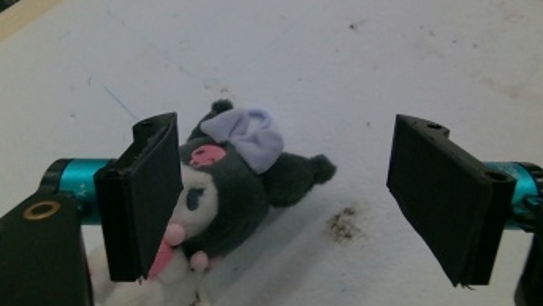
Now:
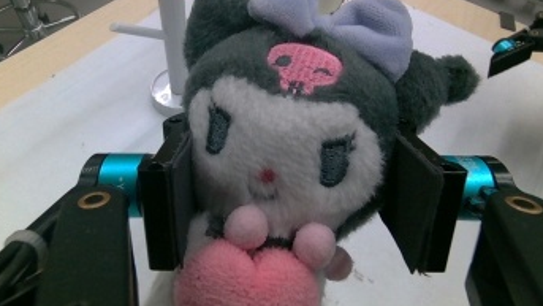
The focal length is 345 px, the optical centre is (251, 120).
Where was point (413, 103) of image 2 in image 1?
on the gripper
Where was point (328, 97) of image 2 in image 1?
moved
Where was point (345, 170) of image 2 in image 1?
moved
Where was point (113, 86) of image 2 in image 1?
out of view
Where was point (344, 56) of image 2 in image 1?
moved
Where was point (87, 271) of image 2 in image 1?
on the gripper
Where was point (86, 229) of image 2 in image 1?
on the gripper
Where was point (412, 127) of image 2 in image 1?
on the gripper
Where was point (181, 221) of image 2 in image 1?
on the gripper
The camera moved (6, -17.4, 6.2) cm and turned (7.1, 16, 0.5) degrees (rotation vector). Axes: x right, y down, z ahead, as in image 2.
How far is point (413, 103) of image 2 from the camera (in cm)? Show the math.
In image 1: it moves with the camera, so can't triangulate
Depth by eye ~ 9.0 cm
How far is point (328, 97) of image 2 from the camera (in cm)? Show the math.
In image 1: it moved, so can't triangulate
Depth by eye ~ 7.5 cm
